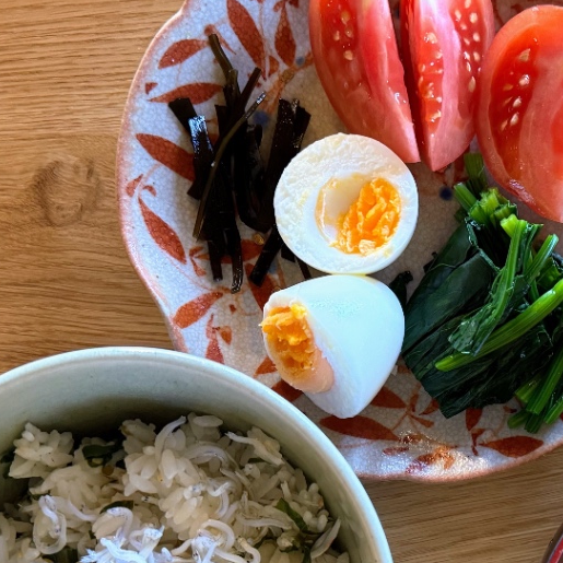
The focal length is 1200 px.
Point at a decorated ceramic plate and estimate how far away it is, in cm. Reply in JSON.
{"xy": [274, 40], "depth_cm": 38.8}
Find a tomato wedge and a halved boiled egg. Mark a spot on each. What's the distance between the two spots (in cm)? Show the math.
Tomato wedge: at (558, 98), depth ≈ 37.0 cm
Halved boiled egg: at (335, 338), depth ≈ 35.3 cm
Gap in the image plane ≈ 10.1 cm
Depth gap = 37.0 - 35.3 = 1.7 cm
Straight-line distance = √(gap in the image plane² + depth gap²) = √(10.1² + 1.7²) = 10.2 cm
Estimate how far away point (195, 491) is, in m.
0.323
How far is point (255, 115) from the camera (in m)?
0.387
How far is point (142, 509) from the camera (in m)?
0.330
